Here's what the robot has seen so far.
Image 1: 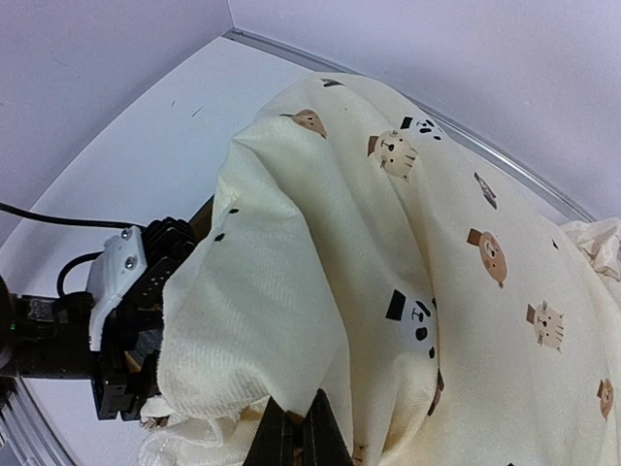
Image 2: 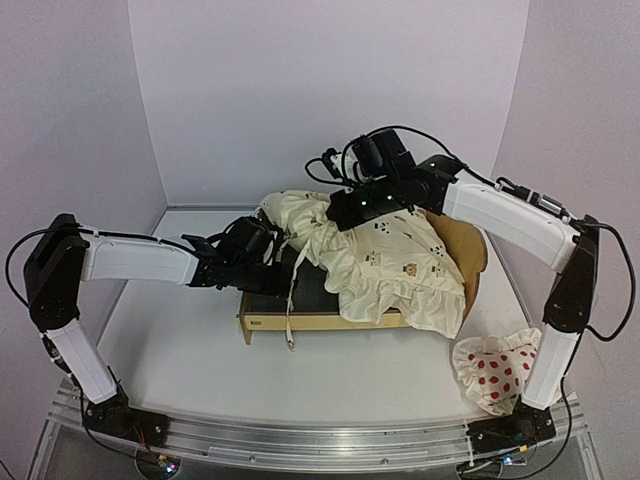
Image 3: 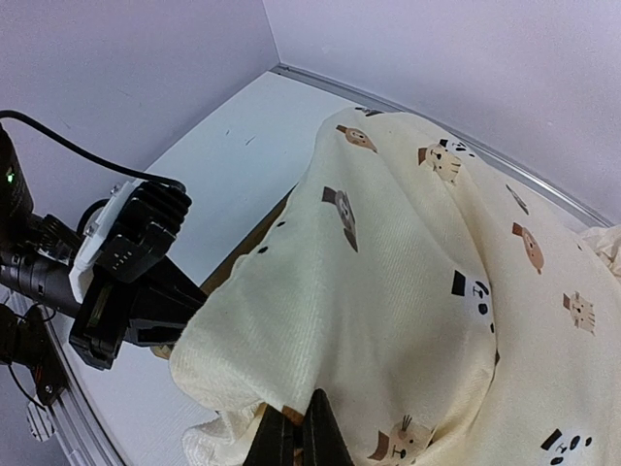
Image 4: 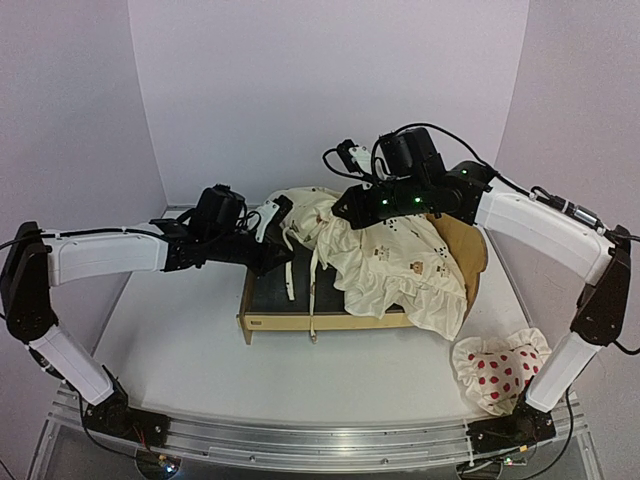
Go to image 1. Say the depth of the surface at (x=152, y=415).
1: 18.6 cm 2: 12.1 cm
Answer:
1: 18.6 cm
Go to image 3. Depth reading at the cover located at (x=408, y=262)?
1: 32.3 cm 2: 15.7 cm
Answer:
2: 15.7 cm
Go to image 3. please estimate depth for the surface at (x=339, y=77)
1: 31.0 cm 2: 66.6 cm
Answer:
2: 66.6 cm
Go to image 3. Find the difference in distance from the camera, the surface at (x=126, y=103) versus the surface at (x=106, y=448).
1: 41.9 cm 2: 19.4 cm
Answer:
2: 19.4 cm
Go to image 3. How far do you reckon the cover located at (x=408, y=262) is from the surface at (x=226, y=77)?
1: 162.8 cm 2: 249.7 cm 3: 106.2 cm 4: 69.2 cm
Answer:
4: 69.2 cm
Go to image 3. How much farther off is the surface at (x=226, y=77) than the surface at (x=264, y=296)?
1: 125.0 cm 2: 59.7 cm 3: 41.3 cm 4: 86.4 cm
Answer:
2: 59.7 cm
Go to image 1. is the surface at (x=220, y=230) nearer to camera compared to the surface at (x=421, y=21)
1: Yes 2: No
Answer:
1: Yes
